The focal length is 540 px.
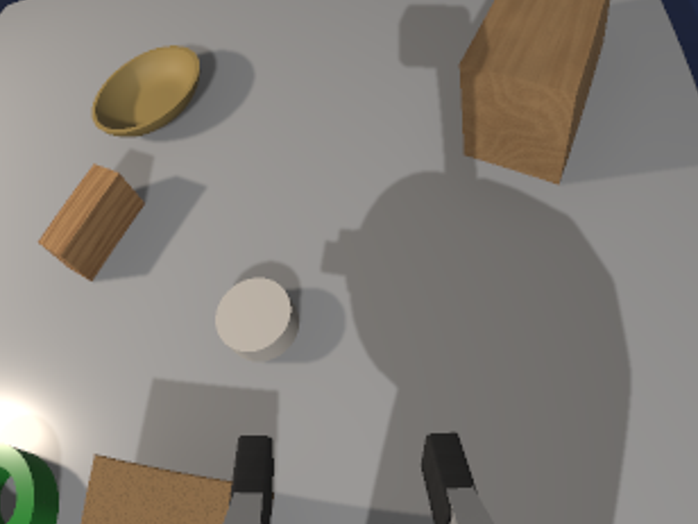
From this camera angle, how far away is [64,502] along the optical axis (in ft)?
0.717

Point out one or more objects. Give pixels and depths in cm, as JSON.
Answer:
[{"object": "bowl", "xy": [146, 91], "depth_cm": 34.4}, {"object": "block", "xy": [91, 221], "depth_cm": 26.4}, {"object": "cap", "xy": [257, 320], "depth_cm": 23.1}]

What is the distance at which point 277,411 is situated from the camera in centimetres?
22.4

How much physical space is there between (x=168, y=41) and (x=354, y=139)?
0.195 m

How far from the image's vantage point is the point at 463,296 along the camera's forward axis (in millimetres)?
233

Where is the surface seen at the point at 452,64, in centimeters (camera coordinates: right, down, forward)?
(6.2, -11.7, 30.3)

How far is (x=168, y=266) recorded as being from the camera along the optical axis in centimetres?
27.2

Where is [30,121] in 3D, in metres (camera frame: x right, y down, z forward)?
(-0.254, -0.113, 0.371)

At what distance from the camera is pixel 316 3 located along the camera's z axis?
1.182 feet

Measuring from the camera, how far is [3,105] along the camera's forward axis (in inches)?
15.59

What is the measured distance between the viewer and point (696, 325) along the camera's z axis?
20.3 cm

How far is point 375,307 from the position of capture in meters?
0.239
